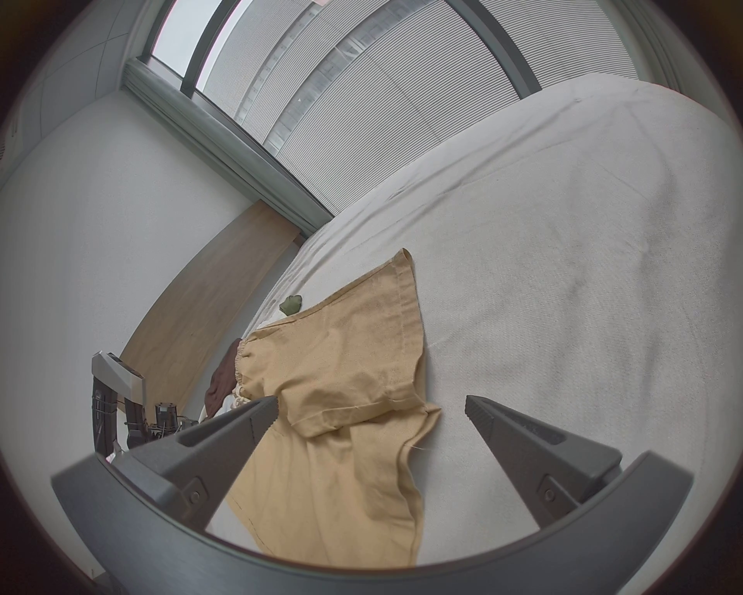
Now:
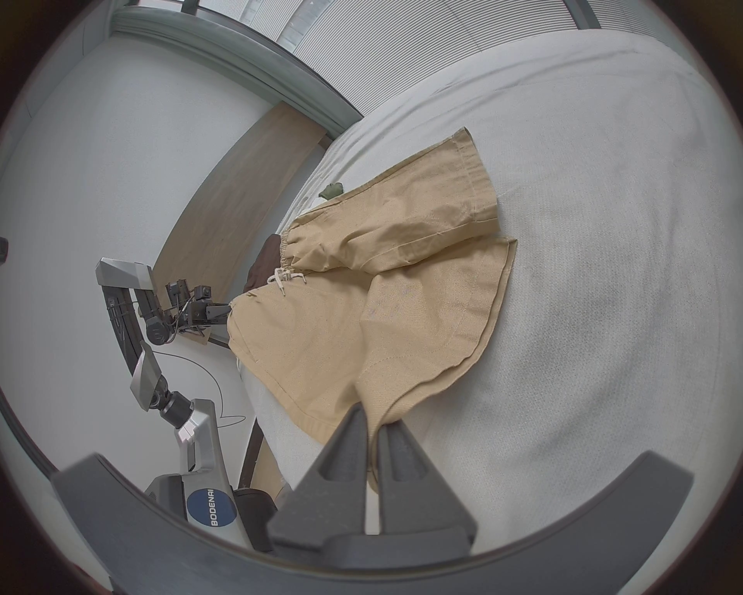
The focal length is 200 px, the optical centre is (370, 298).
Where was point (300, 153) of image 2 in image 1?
[274, 252]
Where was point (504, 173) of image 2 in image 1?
[438, 312]
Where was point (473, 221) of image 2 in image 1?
[389, 399]
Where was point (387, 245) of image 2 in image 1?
[311, 408]
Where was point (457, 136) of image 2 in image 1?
[396, 259]
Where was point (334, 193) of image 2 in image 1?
[292, 308]
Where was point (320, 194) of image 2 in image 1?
[281, 306]
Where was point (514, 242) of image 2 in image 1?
[442, 413]
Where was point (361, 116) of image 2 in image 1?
[332, 217]
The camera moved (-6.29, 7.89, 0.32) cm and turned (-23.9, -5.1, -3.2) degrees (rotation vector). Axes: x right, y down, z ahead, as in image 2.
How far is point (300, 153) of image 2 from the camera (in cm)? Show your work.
Match in image 1: (274, 252)
Lens distortion: too large to triangulate
Estimated depth ≈ 103.4 cm
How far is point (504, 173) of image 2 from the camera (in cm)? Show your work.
Match in image 1: (438, 312)
Lens distortion: too large to triangulate
Estimated depth ≈ 17.7 cm
